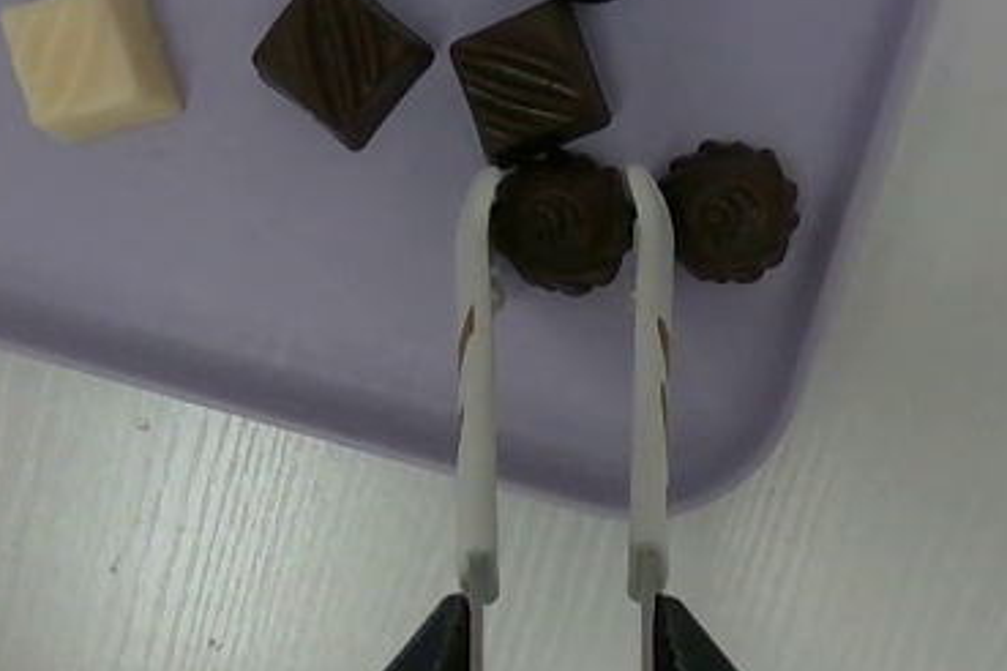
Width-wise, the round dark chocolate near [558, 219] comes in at 28 mm.
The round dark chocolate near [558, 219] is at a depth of 207 mm.
